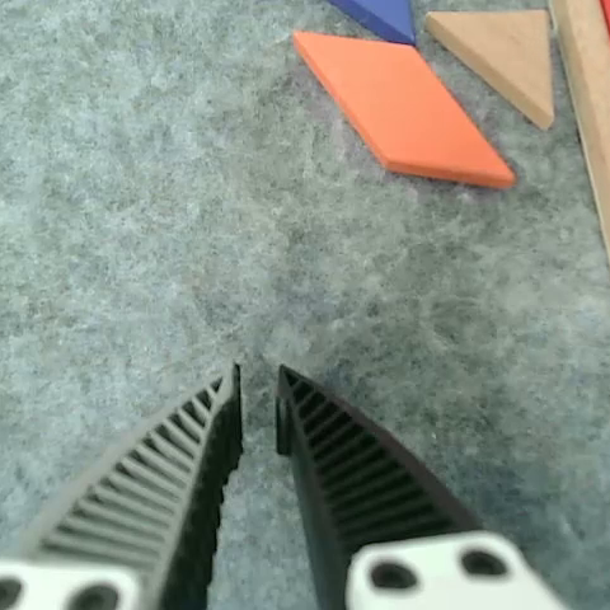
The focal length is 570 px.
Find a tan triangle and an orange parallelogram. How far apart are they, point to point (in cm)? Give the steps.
Tan triangle: pixel (507, 57), depth ≈ 15.9 cm
Orange parallelogram: pixel (406, 107), depth ≈ 15.4 cm
Difference in the image plane ≈ 3.3 cm
Depth difference = 15.9 − 15.4 = 0.5 cm
Total distance = √(difference in the image plane² + depth difference²) = √(3.3² + 0.5²) = 3.3 cm
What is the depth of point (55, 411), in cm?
14.8
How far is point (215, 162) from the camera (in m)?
0.161
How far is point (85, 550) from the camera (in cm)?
7.8
